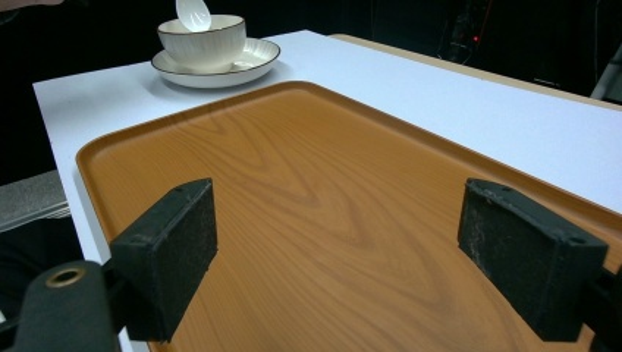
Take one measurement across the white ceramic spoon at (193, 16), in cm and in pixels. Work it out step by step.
Actual span ≈ 4.5 cm
Endpoints: (178, 16), (210, 16)
Span in pixels = 210 - 178 = 32 px
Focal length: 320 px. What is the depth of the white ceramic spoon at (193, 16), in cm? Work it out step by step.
Distance from the camera = focal length * actual span / span in pixels = 320 * 4.5 / 32 = 45.0 cm
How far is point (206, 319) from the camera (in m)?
0.164
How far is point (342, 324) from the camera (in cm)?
16.0
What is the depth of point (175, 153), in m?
0.296
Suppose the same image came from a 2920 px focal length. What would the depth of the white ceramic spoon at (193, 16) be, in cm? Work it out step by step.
Distance from the camera = focal length * actual span / span in pixels = 2920 * 4.5 / 32 = 410.6 cm
